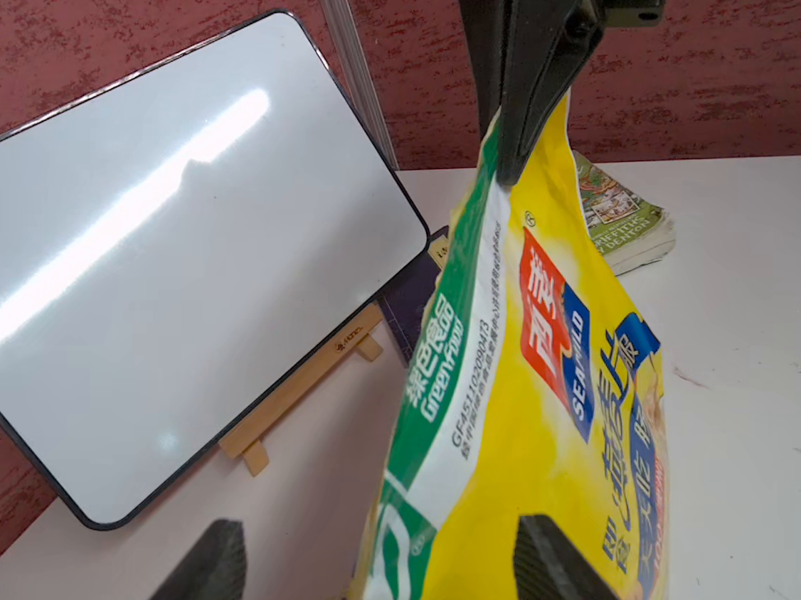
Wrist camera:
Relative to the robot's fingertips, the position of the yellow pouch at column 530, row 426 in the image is higher.
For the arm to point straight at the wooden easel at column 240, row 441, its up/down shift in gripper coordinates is 23.2 cm down.
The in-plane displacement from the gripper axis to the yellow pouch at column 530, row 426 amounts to 5.3 cm right and 3.6 cm down.
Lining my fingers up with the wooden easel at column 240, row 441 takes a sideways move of 12.4 cm left.
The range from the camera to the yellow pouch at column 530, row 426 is 17.0 cm.
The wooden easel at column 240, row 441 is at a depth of 42.4 cm.
